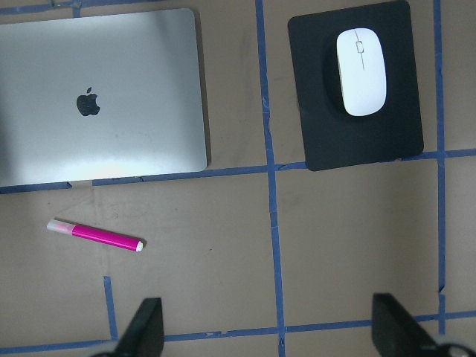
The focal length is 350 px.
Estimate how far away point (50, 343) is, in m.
0.512
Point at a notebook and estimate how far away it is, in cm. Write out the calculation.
Location: (101, 94)
Endpoints: (90, 17), (104, 178)
Apparent span = sqrt((104 - 90)**2 + (178 - 17)**2) = 162 px
Physical span ~ 21.3 cm
Distance = focal length * physical span / apparent span = 350 * 21.3 / 162 = 46.0 cm
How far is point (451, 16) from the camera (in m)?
0.461
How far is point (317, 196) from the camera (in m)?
0.488
